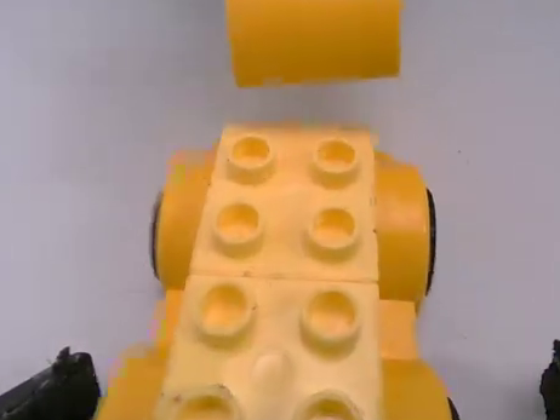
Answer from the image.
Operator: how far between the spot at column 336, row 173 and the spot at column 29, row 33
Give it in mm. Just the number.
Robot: 166
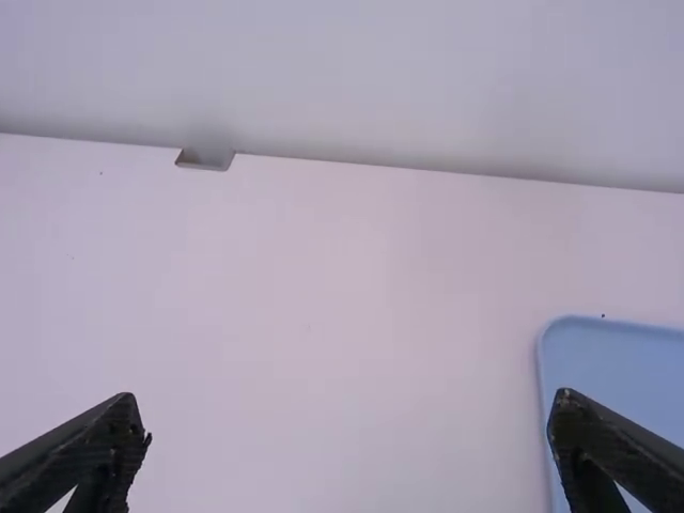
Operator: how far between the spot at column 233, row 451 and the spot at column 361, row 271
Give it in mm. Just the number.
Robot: 181
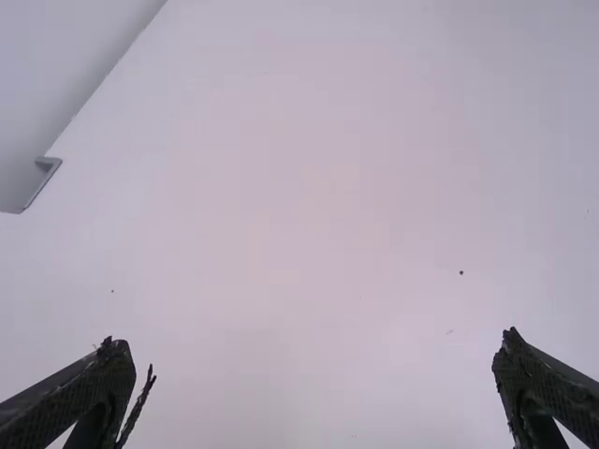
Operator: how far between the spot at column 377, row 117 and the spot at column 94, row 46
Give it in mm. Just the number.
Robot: 363
